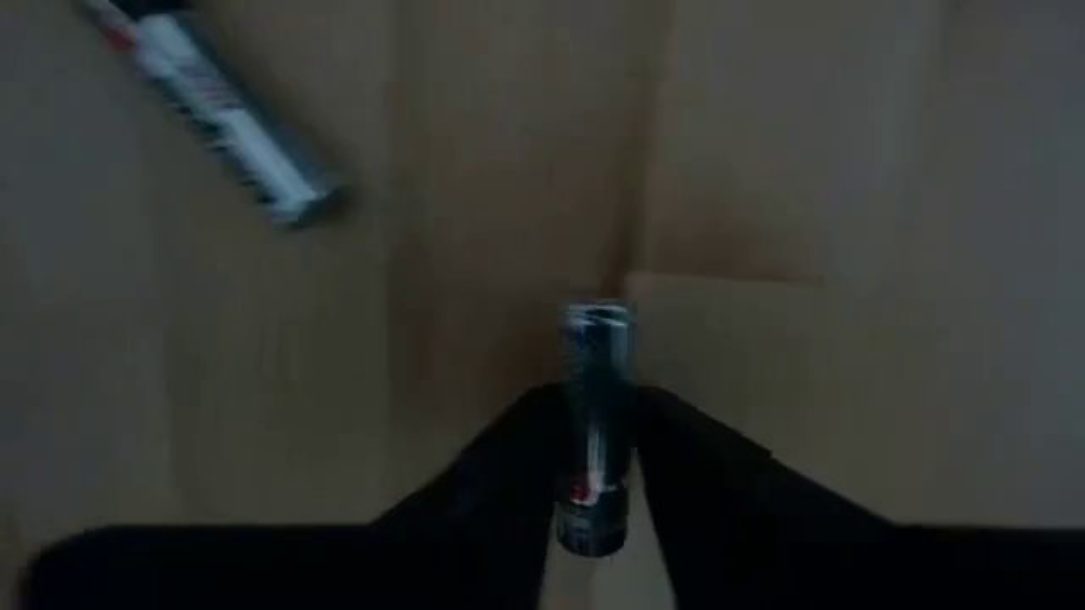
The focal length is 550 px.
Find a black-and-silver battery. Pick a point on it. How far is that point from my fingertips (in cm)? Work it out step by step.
Where the fingertips would meet: at (601, 400), depth ≈ 10.9 cm
Black-and-silver battery: at (597, 329), depth ≈ 9.0 cm
Forward = object depth - fingertip depth = 9.0 - 10.9 = -1.9 cm
Right of the fingertips ≈ -0.2 cm
Down from the fingertips ≈ -1.5 cm
Total distance = sqrt(forward^2 + right^2 + down^2) = sqrt((-1.9)^2 + (-0.2)^2 + (-1.5)^2) = 2.4 cm
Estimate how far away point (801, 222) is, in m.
0.096
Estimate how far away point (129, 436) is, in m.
0.113
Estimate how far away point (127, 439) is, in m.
0.113
